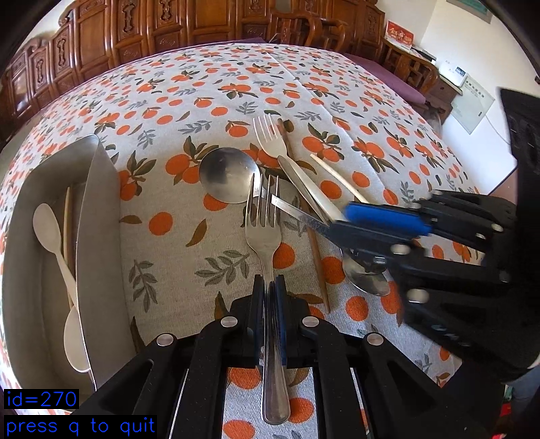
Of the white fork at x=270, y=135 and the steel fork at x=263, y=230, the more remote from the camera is the white fork.
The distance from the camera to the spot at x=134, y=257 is 133 millimetres.
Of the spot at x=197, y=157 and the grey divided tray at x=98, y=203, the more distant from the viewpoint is the spot at x=197, y=157.
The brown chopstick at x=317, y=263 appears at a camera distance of 149 millimetres.
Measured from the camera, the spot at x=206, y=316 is 123 millimetres away.
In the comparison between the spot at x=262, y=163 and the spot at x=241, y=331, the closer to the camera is the spot at x=241, y=331.
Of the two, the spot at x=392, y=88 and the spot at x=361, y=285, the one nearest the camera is the spot at x=361, y=285.
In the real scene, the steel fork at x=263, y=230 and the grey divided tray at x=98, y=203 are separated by 128 millimetres, point to point.
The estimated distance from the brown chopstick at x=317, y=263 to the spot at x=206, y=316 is 87 millimetres.
